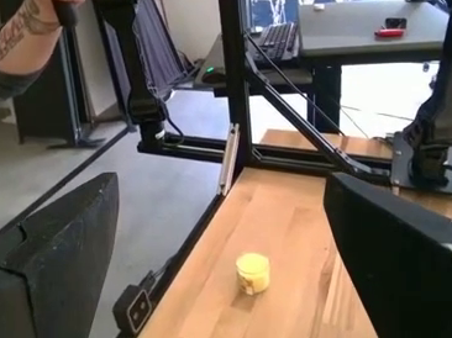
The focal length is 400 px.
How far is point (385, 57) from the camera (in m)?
1.08
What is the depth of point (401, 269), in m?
0.07
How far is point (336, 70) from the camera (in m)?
1.15
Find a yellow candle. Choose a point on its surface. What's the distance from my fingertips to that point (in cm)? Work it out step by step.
Where the fingertips would meet: pixel (230, 186), depth ≈ 10.9 cm
Yellow candle: pixel (251, 264), depth ≈ 59.3 cm
Forward = object depth - fingertip depth = 59.3 - 10.9 = 48.4 cm
Right of the fingertips ≈ 7.7 cm
Down from the fingertips ≈ 19.8 cm
Straight-line distance = sqrt(forward^2 + right^2 + down^2) = sqrt(48.4^2 + 7.7^2 + 19.8^2) = 52.9 cm
